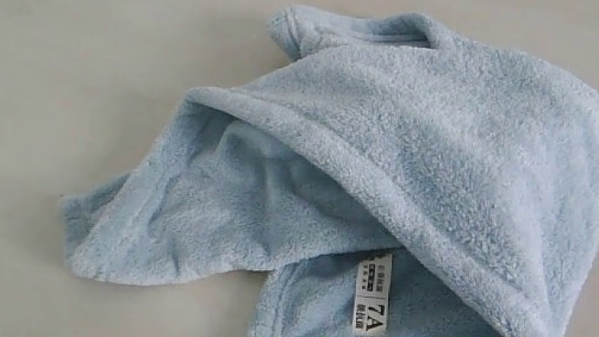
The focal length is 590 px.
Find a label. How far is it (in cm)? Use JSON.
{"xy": [375, 270], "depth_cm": 36.3}
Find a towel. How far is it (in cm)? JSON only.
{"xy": [412, 175], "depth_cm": 34.0}
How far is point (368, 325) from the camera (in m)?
0.36
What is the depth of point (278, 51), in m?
0.51
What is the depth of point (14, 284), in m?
0.41
